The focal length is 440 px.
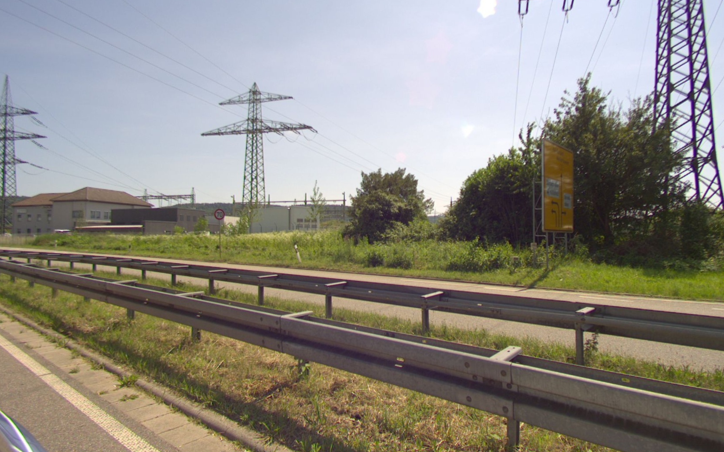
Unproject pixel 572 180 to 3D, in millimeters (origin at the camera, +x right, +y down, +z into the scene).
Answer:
(8931, -1896, 18461)

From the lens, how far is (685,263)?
669 inches

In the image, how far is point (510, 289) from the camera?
14.6 metres

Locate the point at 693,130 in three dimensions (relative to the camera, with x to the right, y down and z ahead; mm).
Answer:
(20763, -5800, 27004)

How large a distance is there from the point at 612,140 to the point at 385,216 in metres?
15.2

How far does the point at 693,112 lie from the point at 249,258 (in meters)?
29.2

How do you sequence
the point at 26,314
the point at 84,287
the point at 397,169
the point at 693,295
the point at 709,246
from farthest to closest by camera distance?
1. the point at 397,169
2. the point at 709,246
3. the point at 693,295
4. the point at 26,314
5. the point at 84,287

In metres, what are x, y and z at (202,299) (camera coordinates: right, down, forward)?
(-3.40, 1.52, 9.42)

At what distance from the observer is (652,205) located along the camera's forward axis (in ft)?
67.1

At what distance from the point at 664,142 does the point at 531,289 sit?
12073 millimetres

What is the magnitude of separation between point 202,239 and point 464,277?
3092cm

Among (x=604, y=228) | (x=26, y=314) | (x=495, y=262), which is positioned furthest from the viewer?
(x=604, y=228)

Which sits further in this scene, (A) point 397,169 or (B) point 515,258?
(A) point 397,169

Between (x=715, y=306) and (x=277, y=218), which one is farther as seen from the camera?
(x=277, y=218)

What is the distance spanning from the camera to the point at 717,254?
1821 cm

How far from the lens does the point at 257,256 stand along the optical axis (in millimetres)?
29027

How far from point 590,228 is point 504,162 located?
18.8ft

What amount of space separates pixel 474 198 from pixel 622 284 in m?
13.7

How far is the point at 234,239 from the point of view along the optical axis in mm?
39725

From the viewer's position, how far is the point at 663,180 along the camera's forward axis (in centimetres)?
1986

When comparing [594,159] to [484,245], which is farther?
[484,245]

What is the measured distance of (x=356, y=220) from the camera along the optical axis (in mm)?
31071

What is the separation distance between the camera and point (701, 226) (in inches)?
763
